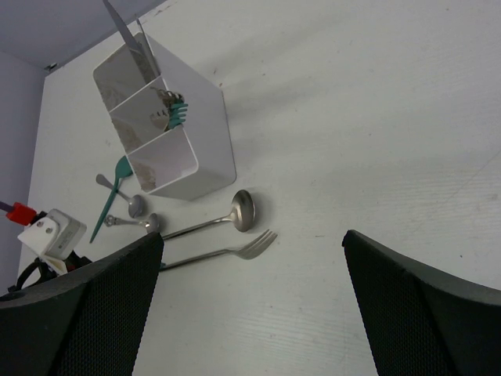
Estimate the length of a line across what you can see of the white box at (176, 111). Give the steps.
True size ~ 14.6 cm
Edges: (119, 136), (222, 92)
Apparent size = sqrt((222 - 119)**2 + (136 - 92)**2) = 112 px
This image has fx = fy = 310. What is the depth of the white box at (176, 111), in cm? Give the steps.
Depth = focal length * true size / apparent size = 310 * 14.6 / 112 = 40.4 cm
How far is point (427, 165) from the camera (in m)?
0.28
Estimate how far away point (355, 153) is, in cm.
31.4
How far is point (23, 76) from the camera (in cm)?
76.4
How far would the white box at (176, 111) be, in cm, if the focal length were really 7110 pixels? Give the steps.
Depth = focal length * true size / apparent size = 7110 * 14.6 / 112 = 926.8 cm
